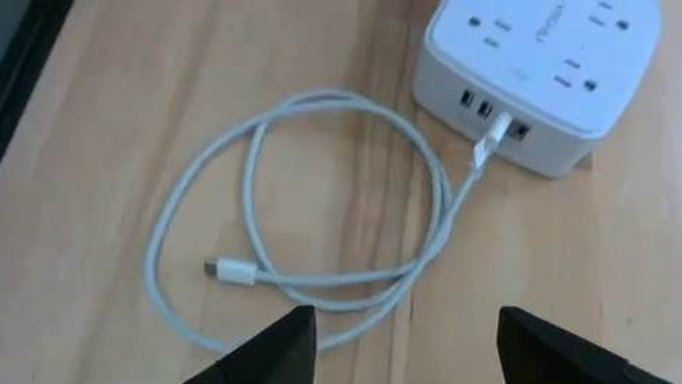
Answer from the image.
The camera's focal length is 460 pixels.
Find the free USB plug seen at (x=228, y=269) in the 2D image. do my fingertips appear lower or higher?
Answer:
Lower.
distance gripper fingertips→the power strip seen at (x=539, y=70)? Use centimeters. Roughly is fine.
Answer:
16 cm.
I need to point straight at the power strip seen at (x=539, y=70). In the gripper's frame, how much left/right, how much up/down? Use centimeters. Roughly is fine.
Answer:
Right: 7 cm, up: 6 cm.
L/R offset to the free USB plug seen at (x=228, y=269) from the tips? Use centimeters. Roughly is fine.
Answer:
Left: 8 cm.
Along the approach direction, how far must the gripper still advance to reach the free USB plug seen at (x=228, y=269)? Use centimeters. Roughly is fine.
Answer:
9 cm.
